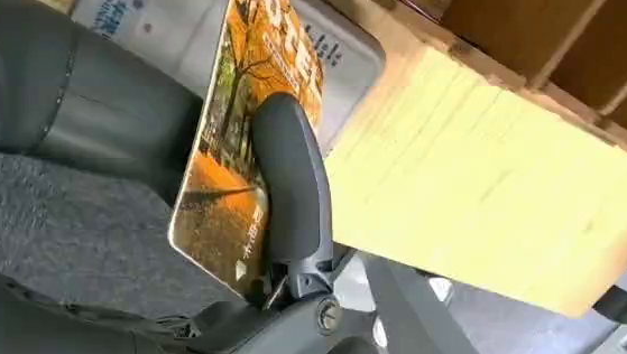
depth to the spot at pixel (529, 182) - 364 mm
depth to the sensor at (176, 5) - 179 mm
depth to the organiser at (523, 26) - 159 mm
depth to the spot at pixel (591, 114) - 154 mm
